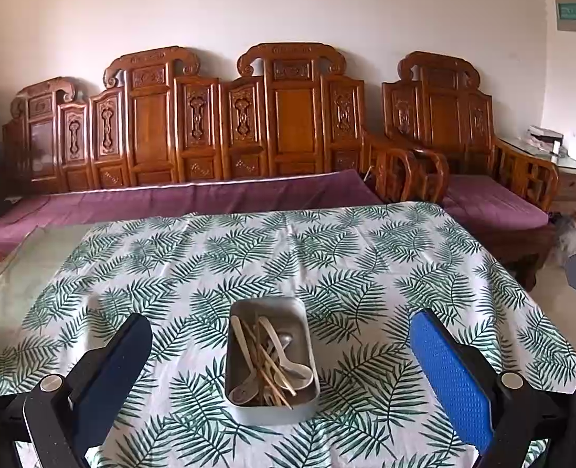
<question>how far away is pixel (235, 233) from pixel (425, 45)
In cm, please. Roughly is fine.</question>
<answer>around 144cm</answer>
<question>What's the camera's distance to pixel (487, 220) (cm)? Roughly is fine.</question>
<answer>around 108cm</answer>
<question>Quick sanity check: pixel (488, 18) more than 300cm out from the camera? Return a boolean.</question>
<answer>false</answer>
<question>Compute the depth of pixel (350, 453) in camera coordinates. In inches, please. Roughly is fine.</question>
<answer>around 13in</answer>
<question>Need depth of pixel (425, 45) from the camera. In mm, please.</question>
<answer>around 1393mm</answer>
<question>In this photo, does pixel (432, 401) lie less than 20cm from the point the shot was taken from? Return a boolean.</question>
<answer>false</answer>
